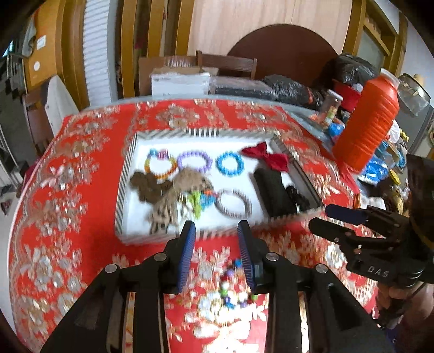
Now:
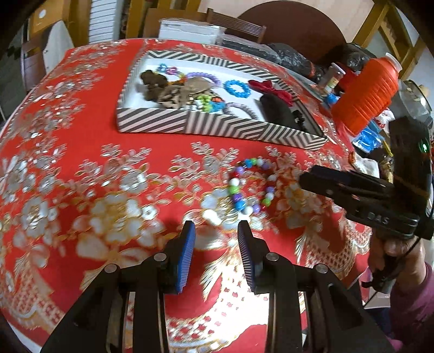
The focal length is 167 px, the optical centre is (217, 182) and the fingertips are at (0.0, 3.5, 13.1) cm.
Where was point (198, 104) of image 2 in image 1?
[189, 207]
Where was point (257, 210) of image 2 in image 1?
[245, 306]
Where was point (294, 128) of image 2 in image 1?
[287, 210]
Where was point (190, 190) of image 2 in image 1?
[188, 295]
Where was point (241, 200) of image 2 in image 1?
[230, 302]
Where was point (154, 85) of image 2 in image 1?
[146, 188]
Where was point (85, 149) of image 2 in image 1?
[97, 257]
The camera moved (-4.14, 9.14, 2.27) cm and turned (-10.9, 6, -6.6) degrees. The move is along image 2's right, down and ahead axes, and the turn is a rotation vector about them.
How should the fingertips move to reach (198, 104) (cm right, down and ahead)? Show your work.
Match in image 1: (189, 207)
Lens distortion: too large to triangulate
Depth by eye ≈ 21.0 cm
Right of the camera ≈ -2.5 cm
Down from the camera ≈ -10.6 cm
Offset = (right, down, depth) - fingertips = (-2.5, -10.6, 21.0) - (0.0, 3.5, 13.1) = (-2.5, -14.1, 7.9) cm
Would closing now pinch that exact spot? no
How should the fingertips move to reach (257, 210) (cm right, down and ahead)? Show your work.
Match in image 1: (245, 306)
Lens distortion: too large to triangulate
Depth by eye ≈ 16.5 cm
Right of the camera ≈ 4.1 cm
Down from the camera ≈ 2.9 cm
Offset = (right, down, depth) - fingertips = (4.1, 2.9, 16.5) - (0.0, 3.5, 13.1) = (4.1, -0.6, 3.4) cm
Would closing now pinch that exact spot? no
